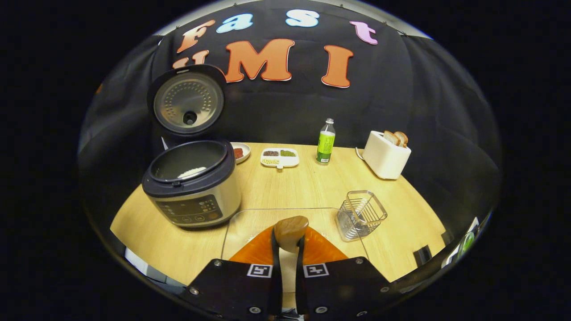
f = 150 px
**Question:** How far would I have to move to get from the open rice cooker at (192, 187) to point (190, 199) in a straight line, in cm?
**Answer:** 3 cm

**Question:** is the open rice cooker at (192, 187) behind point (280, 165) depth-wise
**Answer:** Nope

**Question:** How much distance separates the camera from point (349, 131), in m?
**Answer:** 0.78 m

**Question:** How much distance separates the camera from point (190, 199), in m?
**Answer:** 0.20 m

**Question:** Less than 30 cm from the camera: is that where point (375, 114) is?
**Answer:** Nope

